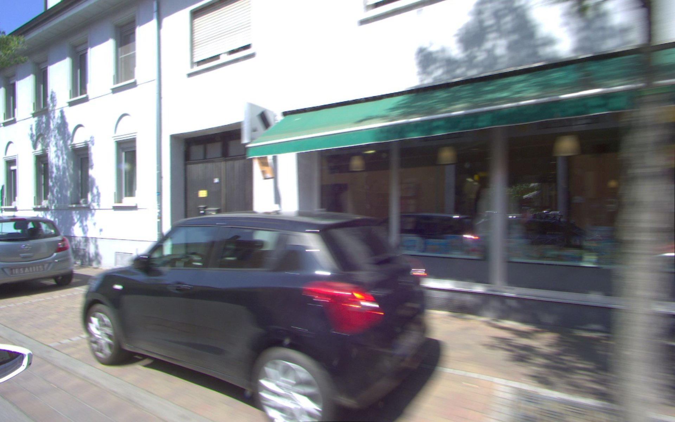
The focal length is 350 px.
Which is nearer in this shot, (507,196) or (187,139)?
(507,196)

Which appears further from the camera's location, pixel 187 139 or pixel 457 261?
pixel 187 139

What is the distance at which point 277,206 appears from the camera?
6.77 metres

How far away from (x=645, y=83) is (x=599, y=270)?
331cm

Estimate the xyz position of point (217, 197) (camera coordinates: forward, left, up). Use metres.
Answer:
(8.29, 2.89, 0.47)

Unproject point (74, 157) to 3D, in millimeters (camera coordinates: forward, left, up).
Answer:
(10937, 8354, 1828)

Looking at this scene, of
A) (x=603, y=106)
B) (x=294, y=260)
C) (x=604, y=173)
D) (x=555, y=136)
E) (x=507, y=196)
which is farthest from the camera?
(x=604, y=173)

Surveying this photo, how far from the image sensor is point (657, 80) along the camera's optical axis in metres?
1.72

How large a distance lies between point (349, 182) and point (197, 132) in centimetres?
404

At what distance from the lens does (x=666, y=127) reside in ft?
5.67

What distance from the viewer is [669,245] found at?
67.3 inches

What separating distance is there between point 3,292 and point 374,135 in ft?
26.5

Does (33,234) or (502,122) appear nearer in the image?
(502,122)

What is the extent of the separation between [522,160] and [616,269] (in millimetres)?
6850

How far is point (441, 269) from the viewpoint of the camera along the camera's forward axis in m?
5.17

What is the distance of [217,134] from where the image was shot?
8248 mm

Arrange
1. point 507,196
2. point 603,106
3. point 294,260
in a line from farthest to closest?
1. point 507,196
2. point 603,106
3. point 294,260

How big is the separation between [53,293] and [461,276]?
303 inches

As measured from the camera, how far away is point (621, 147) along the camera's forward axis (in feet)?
25.8

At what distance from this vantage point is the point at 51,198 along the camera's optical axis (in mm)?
12035

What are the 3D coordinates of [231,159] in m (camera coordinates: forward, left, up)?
(8.03, 2.48, 1.29)

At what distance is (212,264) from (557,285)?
421 cm

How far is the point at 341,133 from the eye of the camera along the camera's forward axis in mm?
4760
